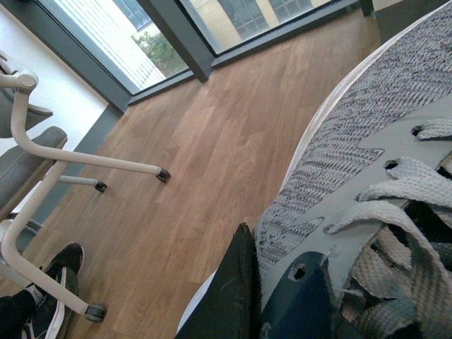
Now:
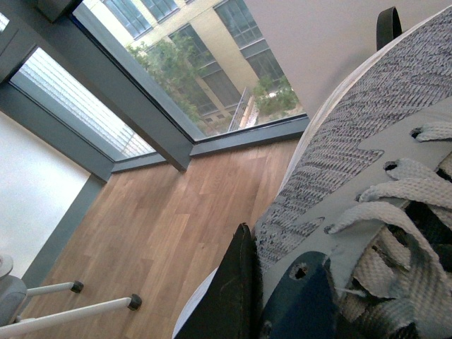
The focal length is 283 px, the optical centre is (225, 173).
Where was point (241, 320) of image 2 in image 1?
on the gripper
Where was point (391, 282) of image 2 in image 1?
on the gripper
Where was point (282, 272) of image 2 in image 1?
on the gripper
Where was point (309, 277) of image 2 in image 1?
on the gripper
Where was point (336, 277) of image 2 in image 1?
on the gripper
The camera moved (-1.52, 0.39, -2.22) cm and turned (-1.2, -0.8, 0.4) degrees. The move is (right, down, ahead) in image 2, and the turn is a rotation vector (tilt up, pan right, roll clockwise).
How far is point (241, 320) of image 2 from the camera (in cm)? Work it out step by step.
In image 1: it moves with the camera, so can't triangulate
Depth: about 6.3 cm
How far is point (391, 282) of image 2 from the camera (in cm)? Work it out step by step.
In image 1: it moves with the camera, so can't triangulate
Depth: about 6.7 cm
